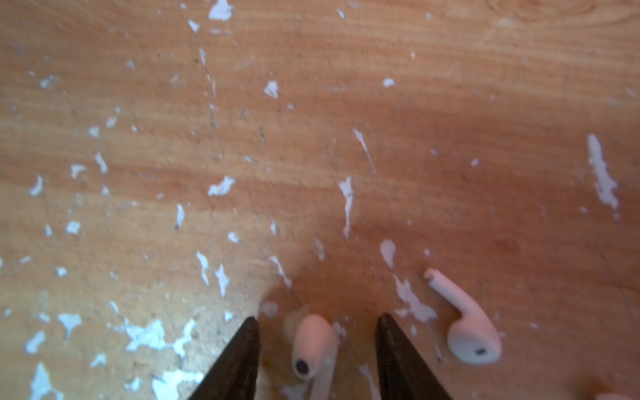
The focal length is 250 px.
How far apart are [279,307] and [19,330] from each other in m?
0.107

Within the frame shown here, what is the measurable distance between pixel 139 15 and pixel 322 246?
5.08 inches

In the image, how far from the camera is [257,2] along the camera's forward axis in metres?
0.111

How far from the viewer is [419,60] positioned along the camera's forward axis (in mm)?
107

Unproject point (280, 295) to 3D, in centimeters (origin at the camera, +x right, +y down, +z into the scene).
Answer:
(-1.6, 3.5, 10.4)

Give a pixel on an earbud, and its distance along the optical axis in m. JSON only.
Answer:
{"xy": [314, 344], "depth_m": 0.097}

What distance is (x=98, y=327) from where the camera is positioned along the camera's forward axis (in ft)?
0.345

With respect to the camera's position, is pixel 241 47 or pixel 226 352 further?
pixel 241 47

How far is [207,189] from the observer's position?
0.107m

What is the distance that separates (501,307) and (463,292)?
0.017 metres

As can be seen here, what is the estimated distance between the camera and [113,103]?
0.110 m

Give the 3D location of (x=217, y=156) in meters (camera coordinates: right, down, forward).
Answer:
(-0.044, -0.018, 0.108)

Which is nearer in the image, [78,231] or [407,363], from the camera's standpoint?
[407,363]

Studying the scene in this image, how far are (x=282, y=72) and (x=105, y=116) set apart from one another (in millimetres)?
81

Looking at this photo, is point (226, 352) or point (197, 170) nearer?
point (226, 352)

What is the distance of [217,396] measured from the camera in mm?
63

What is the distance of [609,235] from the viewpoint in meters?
0.101

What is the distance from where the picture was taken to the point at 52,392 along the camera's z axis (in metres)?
0.104
